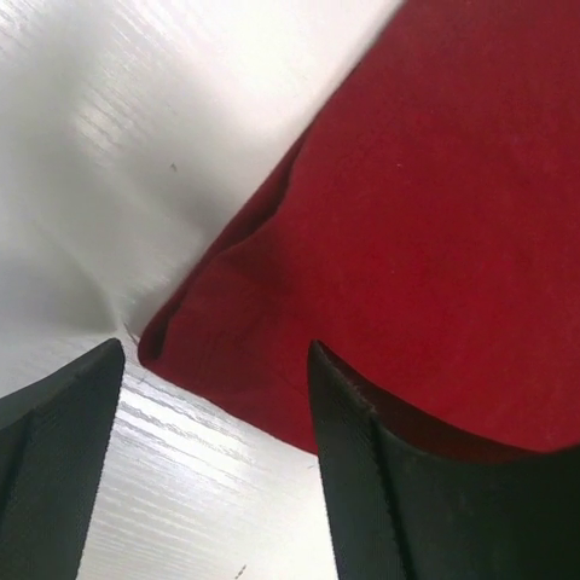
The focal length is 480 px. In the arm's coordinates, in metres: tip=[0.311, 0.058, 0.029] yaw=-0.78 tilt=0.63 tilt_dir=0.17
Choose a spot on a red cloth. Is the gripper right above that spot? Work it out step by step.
Red cloth: pixel (433, 235)
Where the gripper would land: (196, 328)
Error right in the picture ≈ 0.099 m
Error up in the picture ≈ 0.024 m
Picture right, in the arm's axes = (cos(yaw), sin(yaw)) = (cos(-0.78), sin(-0.78)) = (0.711, -0.703)
Picture up, in the arm's axes = (-sin(yaw), cos(yaw)) = (0.703, 0.711)
Move = error right × picture right + error up × picture up = 0.099 × (0.711, -0.703) + 0.024 × (0.703, 0.711) = (0.087, -0.053) m
New position = tip + move = (0.311, 0.058) + (0.087, -0.053) = (0.398, 0.005) m
Distance to move = √(0.087² + (-0.053)²) = 0.102 m
Lined up (within 0.02 m)? 0.102 ≥ 0.02, so no
